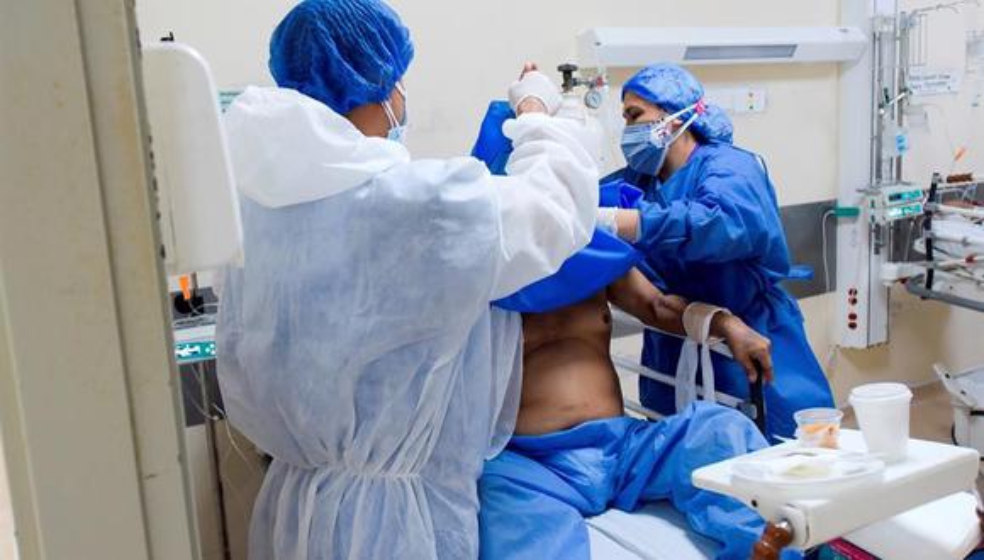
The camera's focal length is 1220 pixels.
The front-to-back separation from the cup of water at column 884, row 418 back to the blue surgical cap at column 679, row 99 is 0.88 m.
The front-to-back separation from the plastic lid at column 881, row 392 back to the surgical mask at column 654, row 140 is 0.86 m.
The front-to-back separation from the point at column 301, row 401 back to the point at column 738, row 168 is 0.70 m.
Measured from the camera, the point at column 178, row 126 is 1.41 m away.
